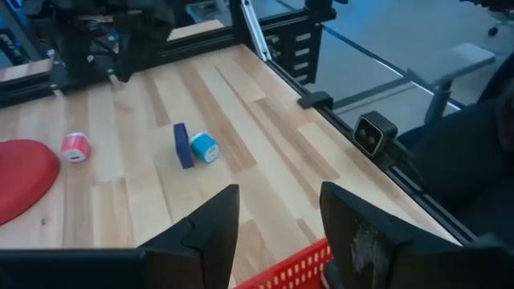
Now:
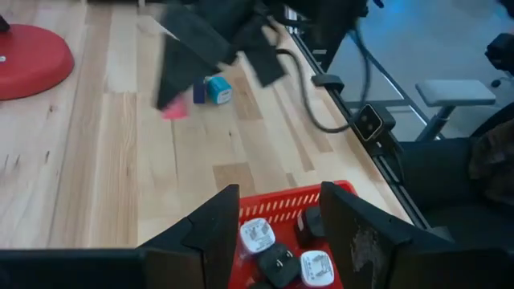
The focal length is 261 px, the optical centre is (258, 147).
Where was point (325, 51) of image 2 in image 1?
[307, 64]
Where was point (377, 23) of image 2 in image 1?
[351, 13]
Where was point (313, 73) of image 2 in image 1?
[298, 96]
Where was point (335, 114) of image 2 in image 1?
[331, 133]
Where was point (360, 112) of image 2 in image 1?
[356, 128]
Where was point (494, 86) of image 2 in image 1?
[491, 34]
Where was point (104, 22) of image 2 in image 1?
[82, 110]
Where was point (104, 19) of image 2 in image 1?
[81, 107]
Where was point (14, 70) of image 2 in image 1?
[0, 193]
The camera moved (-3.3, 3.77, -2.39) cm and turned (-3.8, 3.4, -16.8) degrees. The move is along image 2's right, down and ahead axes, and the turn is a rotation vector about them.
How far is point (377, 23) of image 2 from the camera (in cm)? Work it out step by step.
Match in image 1: (351, 13)
Lens distortion: small
Without the rotation = (351, 13) rotated by (3.8, -3.4, 16.8) degrees = (374, 25)
Parallax in x = 374 - 377 = -3 px, too small to triangulate
Depth by eye ≈ 298.6 cm
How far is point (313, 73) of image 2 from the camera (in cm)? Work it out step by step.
Match in image 1: (298, 96)
Lens distortion: small
Without the rotation = (298, 96) rotated by (3.8, -3.4, 16.8) degrees = (299, 90)
Parallax in y = 90 - 73 = 17 px
Pixels from centre = 90 - 147 = -57 px
Depth = (focal length × move down - pixels from centre × move ahead) / parallax = (261 × 3.77 - (-57) × (-2.39)) / 17 = (983.97 - 136.23) / 17 = 847.74 / 17 = 49.9 cm
